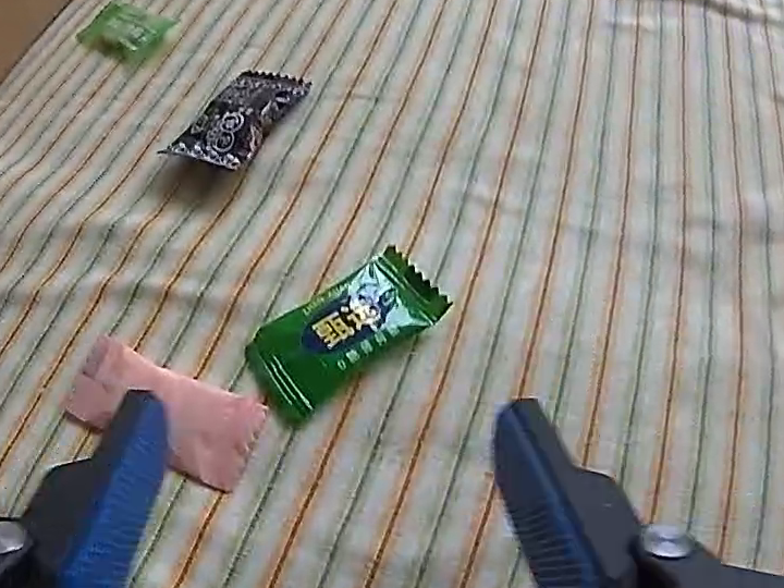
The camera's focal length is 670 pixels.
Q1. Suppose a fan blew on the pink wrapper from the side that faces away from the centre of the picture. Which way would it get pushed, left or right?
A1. right

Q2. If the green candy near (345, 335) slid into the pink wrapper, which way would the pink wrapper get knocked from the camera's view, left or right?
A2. left

